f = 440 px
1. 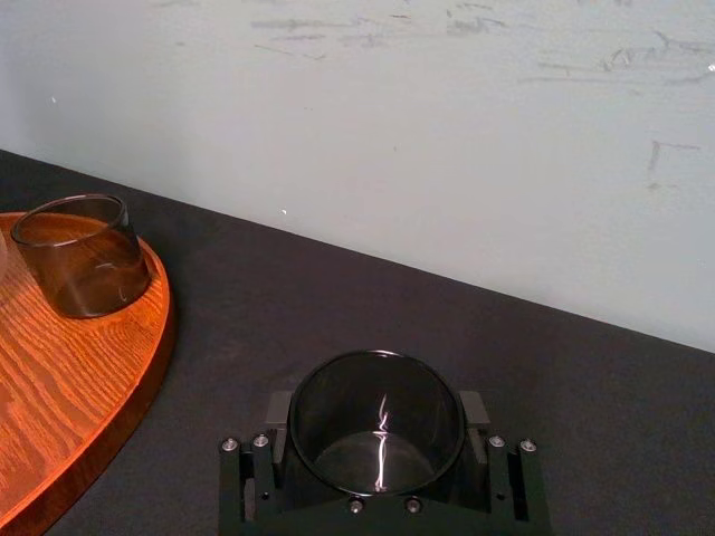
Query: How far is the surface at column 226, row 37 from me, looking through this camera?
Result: 13.1 inches
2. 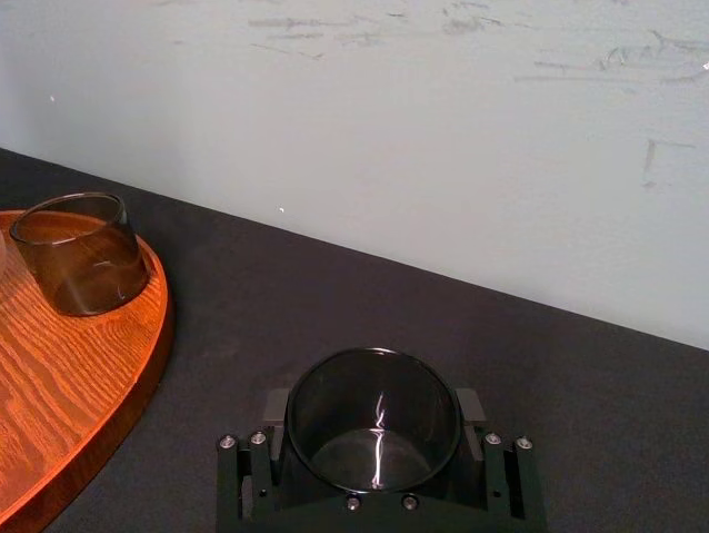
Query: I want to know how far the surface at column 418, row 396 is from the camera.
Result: 7.3 inches
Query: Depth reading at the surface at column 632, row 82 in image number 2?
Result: 9.2 inches
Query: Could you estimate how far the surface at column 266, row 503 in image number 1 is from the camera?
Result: 5.4 inches
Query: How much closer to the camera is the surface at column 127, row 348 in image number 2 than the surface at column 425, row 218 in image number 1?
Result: 2.5 inches
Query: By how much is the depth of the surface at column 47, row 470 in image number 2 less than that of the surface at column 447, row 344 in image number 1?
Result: 3.0 inches
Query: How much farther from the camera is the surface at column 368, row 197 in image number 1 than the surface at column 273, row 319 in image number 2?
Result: 1.9 inches
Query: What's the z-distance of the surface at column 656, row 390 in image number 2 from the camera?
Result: 9.7 inches
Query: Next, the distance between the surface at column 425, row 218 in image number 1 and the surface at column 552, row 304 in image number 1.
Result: 4.5 inches
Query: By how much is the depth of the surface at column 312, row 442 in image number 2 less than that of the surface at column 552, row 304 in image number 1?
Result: 5.4 inches
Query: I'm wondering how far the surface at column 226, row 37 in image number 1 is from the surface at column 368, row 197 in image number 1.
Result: 6.4 inches
